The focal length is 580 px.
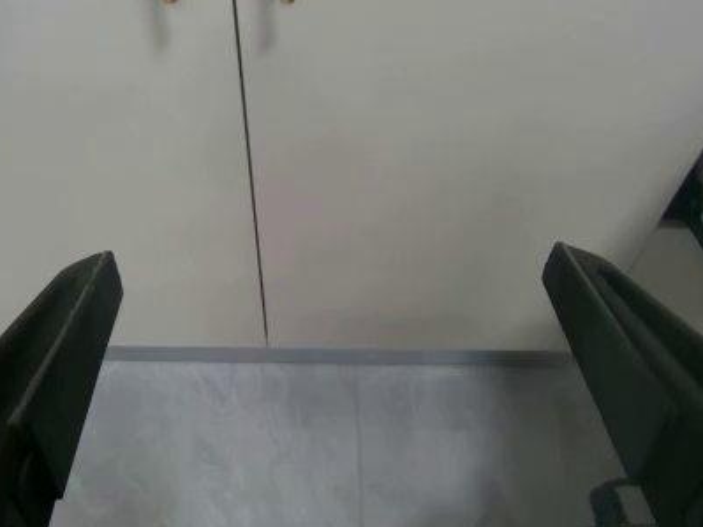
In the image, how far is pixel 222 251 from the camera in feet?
2.050

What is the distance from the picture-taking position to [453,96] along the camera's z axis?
1.654 feet

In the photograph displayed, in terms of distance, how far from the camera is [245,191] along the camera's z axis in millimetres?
564

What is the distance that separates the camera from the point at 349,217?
602 mm

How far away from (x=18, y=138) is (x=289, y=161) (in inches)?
9.79

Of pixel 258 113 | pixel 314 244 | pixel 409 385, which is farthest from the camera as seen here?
pixel 409 385

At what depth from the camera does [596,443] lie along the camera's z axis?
0.823m

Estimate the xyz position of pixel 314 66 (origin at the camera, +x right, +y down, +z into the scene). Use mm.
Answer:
(-31, -160, 472)

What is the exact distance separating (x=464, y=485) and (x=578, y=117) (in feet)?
1.628

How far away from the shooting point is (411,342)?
777 mm

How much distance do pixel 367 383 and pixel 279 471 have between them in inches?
7.62

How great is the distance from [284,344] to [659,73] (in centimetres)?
50.9

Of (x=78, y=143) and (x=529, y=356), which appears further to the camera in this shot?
(x=529, y=356)

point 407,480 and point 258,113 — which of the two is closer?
point 258,113

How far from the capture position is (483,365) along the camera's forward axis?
35.84 inches

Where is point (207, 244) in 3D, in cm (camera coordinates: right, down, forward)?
(-15.8, -2.1, 61.6)

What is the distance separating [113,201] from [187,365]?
0.391 m

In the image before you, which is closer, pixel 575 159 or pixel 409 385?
pixel 575 159

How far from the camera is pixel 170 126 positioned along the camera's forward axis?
19.77 inches

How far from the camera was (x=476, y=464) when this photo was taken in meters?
0.795

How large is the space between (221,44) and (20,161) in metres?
0.231

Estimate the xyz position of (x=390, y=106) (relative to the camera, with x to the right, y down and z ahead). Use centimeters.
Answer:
(3.3, -13.5, 50.6)

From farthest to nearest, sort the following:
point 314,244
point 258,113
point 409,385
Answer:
1. point 409,385
2. point 314,244
3. point 258,113
